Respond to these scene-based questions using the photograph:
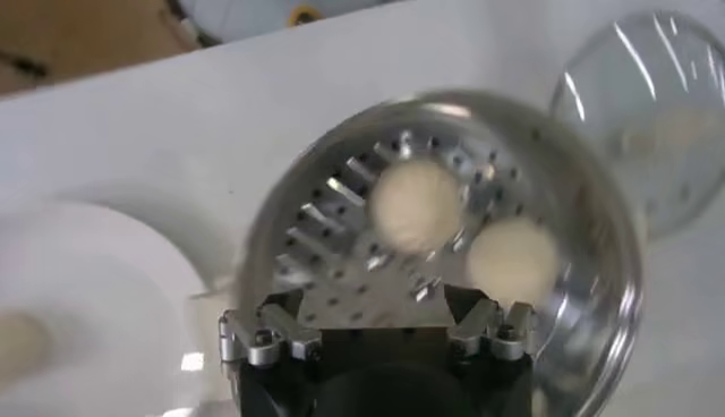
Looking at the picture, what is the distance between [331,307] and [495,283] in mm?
138

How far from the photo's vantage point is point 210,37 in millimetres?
900

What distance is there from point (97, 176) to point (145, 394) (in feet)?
0.888

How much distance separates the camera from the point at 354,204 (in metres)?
0.313

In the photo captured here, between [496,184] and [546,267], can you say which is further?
[496,184]

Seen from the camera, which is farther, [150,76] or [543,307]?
[150,76]

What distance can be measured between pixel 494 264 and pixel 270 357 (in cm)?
20.7

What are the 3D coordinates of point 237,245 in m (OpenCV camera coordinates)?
(-0.156, 0.037, 0.454)

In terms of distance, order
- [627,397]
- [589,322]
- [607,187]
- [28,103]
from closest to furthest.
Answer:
[607,187], [589,322], [28,103], [627,397]

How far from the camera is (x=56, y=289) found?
426 millimetres

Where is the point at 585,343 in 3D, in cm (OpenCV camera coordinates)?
(18.4, 10.8, 31.0)

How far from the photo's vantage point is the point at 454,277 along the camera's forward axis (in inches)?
12.95

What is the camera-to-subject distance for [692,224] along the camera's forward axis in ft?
1.755

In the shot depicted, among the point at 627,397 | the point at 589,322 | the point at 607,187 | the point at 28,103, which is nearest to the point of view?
the point at 607,187

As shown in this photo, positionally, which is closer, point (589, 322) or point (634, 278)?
point (634, 278)

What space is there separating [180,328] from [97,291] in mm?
102

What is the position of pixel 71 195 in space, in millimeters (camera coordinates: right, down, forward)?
(-333, -22, 419)

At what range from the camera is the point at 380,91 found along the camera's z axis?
454 millimetres

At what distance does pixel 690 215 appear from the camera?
1.726 ft

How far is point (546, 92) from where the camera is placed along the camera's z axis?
1.583 feet

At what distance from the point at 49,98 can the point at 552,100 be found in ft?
1.952

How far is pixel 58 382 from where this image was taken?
1.448 ft

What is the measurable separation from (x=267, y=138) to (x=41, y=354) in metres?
0.364
